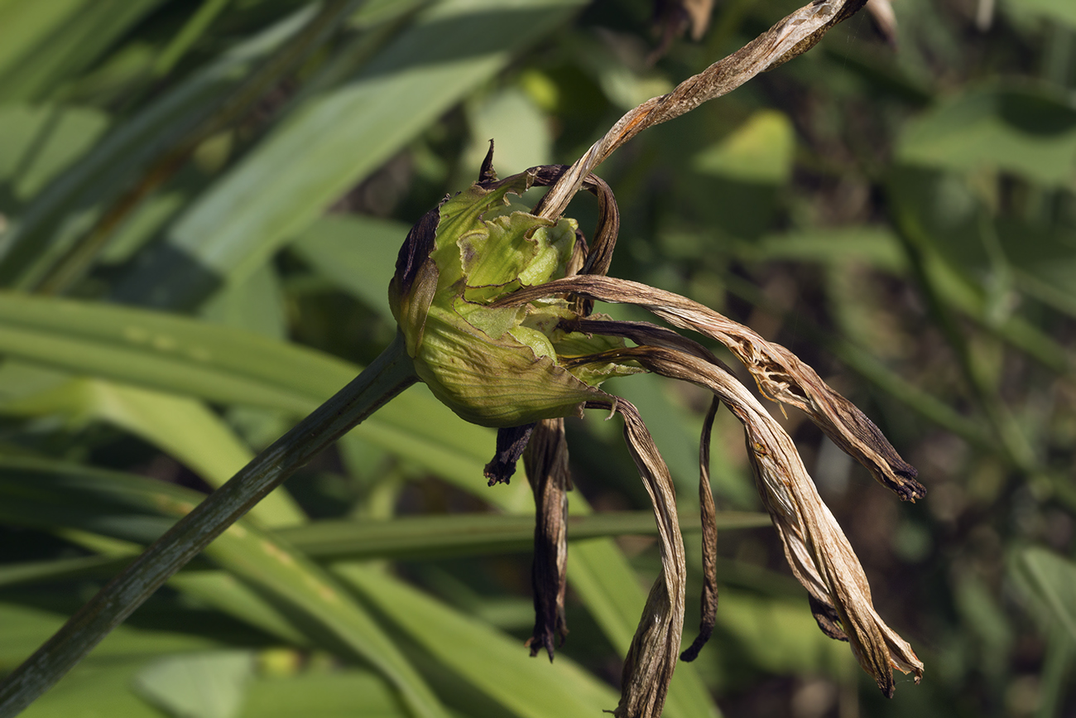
1. Quick one: is the green seed pod near x=487, y=334 under 2 cm wide? (yes/no)
No.
2. Depth of the curled dry petal near x=762, y=366 from the viewer?
18.3 cm.
